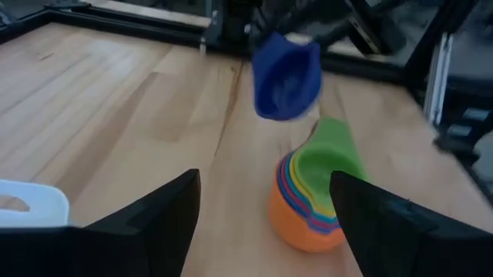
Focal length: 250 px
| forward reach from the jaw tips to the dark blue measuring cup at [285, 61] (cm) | 7.8 |
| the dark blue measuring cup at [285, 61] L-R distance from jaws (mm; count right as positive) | +14 |
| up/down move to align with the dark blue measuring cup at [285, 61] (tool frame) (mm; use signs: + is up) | +49 |
